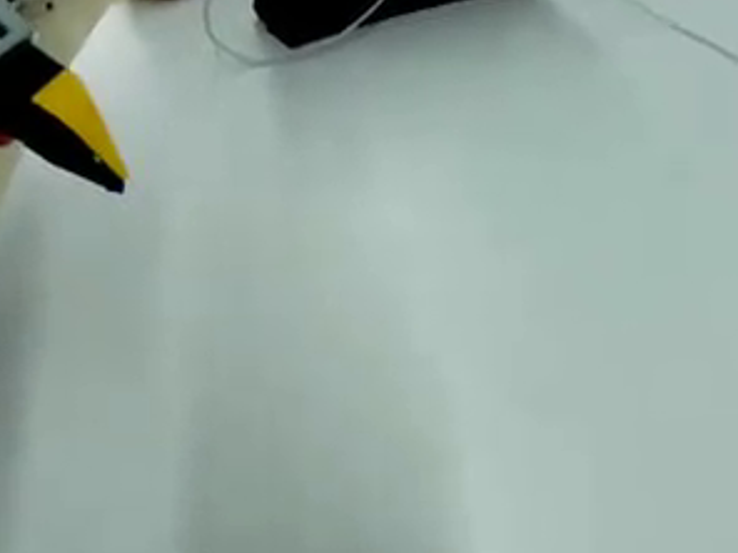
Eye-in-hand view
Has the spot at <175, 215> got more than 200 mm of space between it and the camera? yes
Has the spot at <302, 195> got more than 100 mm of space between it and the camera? yes
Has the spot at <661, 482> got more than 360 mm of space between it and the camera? no
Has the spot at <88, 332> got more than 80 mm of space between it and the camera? yes
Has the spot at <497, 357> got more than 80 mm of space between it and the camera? yes
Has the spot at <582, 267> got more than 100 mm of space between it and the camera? yes
